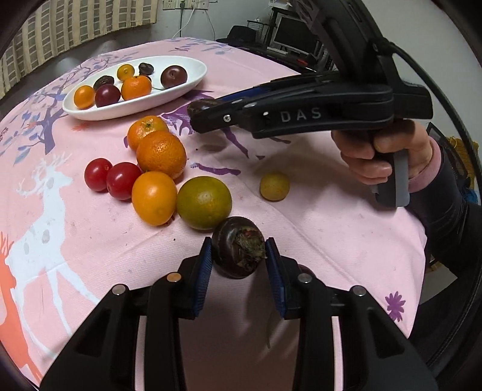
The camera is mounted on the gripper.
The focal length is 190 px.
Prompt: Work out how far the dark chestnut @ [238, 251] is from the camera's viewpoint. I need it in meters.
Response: 0.103 meters

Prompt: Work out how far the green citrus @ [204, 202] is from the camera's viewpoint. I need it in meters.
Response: 0.111 meters

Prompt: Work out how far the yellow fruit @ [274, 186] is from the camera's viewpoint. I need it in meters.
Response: 0.145 meters

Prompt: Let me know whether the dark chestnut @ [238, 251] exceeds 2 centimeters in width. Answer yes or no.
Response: yes

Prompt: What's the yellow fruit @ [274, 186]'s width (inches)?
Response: 1.0 inches

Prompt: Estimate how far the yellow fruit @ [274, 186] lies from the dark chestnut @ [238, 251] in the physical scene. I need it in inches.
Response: 2.5 inches

